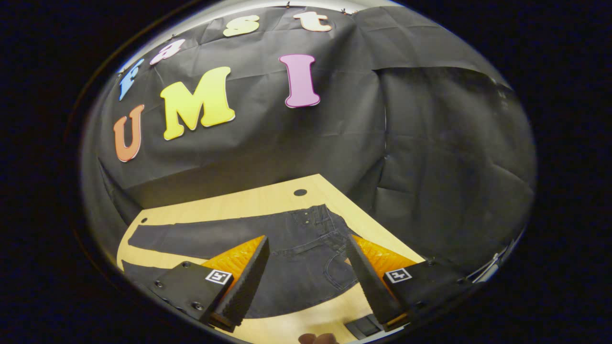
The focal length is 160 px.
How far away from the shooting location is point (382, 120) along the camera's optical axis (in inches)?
29.35

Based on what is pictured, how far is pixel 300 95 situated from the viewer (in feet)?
1.920

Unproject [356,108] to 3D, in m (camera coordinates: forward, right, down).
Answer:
(0.697, 0.260, -0.396)

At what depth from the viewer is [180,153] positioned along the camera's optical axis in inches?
18.70

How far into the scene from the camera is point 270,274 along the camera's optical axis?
234mm

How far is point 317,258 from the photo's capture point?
265 millimetres

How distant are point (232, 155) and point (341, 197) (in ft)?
1.547

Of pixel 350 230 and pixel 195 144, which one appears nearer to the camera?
pixel 350 230

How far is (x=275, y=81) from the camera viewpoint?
1.719 ft

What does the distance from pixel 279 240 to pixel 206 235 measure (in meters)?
0.242

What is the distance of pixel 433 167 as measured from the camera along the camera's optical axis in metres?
0.599

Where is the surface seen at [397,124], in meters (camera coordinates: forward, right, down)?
(0.701, 0.501, -0.323)

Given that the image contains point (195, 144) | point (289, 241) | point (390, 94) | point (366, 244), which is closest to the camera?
point (366, 244)

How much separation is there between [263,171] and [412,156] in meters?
0.776

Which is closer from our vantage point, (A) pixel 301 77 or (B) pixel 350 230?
(B) pixel 350 230

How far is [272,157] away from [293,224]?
37.6 centimetres

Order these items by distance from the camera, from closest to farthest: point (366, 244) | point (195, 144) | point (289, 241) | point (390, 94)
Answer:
1. point (366, 244)
2. point (289, 241)
3. point (195, 144)
4. point (390, 94)

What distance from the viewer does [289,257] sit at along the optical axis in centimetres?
27.6

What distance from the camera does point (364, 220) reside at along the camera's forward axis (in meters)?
0.383

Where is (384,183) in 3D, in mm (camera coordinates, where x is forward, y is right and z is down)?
(848, 470, 51)

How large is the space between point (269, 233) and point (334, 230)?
0.167 metres

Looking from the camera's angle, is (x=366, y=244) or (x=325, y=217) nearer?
(x=366, y=244)

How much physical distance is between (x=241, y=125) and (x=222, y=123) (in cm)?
8.4
